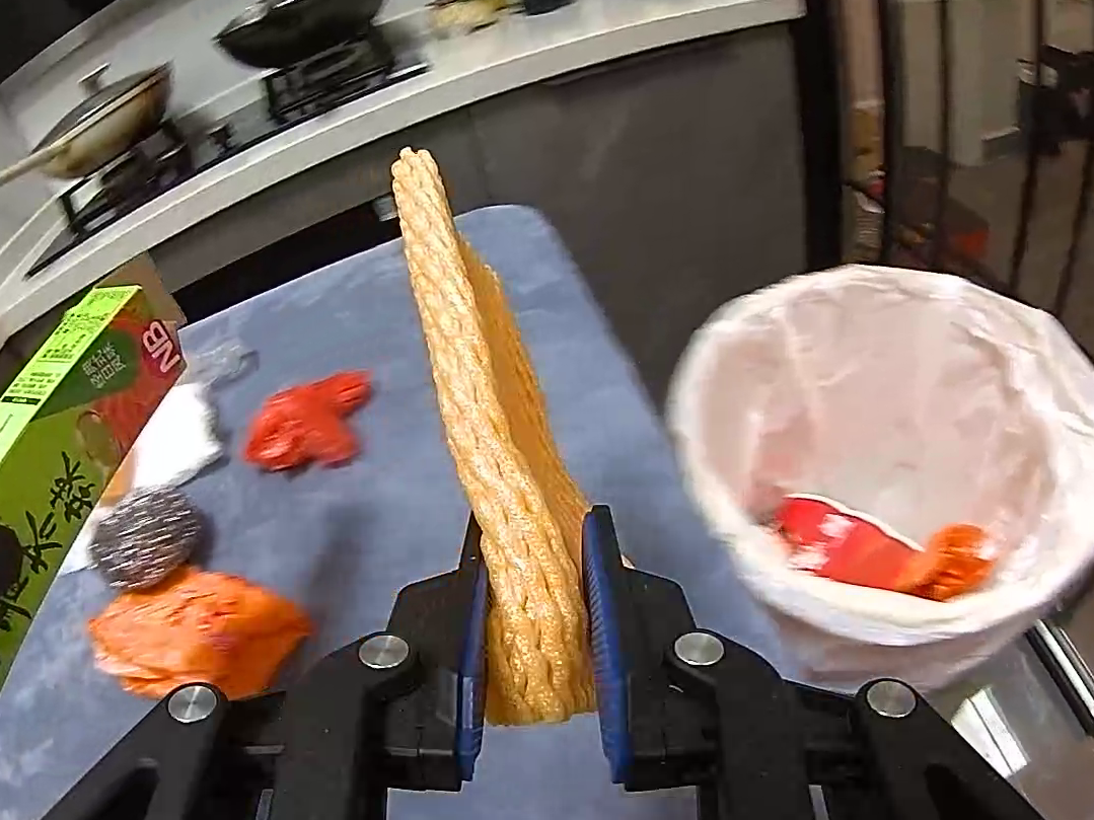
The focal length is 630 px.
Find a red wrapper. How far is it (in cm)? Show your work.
Pixel: (306, 421)
Endpoints: (304, 383), (312, 464)
Size in the image = √((312 − 304)² + (464 − 383)²) = 81 px
Actual size ≈ 4.8 cm
Depth = focal length × actual size / size in the image = 630 × 4.8 / 81 = 37.3 cm
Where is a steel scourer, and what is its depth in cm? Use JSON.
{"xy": [147, 525], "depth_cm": 30.0}
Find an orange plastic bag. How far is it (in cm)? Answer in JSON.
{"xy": [197, 631], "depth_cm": 25.1}
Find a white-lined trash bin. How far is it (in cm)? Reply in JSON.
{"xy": [902, 344], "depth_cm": 38.7}
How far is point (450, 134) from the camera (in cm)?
79.0
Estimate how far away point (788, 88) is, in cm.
86.0
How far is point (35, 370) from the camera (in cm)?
16.0
